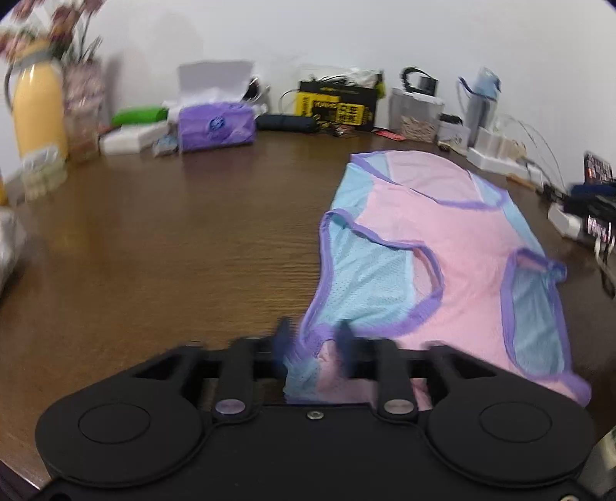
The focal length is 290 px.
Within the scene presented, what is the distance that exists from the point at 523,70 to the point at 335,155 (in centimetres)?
73.1

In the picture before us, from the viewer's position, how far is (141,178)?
349mm

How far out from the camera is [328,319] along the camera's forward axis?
0.180 m

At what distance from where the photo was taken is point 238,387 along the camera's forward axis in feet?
0.217

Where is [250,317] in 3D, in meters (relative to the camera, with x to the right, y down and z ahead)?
(-0.042, 0.042, 0.183)

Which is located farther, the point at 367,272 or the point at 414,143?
the point at 414,143

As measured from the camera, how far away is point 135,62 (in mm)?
554

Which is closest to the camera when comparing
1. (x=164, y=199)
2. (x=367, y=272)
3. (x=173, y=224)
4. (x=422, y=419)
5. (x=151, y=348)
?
(x=422, y=419)

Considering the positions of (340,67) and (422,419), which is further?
(340,67)

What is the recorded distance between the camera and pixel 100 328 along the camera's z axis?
0.505 feet

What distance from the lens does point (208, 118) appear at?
424 millimetres

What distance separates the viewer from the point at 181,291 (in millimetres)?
193

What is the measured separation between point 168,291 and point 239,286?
55 mm

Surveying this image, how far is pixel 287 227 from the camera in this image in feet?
0.895

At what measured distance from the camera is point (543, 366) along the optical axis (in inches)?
5.95

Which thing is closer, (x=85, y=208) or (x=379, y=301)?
(x=379, y=301)

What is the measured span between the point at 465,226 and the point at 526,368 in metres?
0.188

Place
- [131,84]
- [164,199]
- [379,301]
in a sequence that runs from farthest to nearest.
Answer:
[131,84] → [164,199] → [379,301]

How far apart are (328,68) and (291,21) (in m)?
0.169

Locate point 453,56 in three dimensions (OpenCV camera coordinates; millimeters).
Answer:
(382, -543, 584)

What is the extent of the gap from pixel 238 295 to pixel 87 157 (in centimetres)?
52.7

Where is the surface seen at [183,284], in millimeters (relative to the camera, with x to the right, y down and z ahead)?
(-99, 23, 199)

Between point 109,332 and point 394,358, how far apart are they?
0.179 metres
